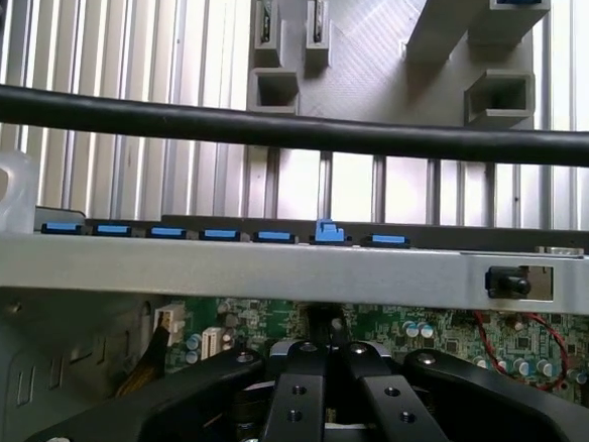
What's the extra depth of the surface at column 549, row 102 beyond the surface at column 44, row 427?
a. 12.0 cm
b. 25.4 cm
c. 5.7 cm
a. 12.0 cm
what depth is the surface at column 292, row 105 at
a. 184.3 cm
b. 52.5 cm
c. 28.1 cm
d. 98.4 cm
c. 28.1 cm
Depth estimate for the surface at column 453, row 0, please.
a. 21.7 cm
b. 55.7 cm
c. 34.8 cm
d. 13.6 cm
a. 21.7 cm
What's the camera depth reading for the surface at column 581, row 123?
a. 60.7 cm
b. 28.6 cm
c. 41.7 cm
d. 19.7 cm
b. 28.6 cm
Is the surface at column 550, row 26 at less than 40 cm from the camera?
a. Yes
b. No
a. Yes
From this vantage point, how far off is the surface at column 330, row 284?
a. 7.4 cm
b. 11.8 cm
b. 11.8 cm
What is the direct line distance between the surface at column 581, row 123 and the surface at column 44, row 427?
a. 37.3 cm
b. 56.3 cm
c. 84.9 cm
a. 37.3 cm
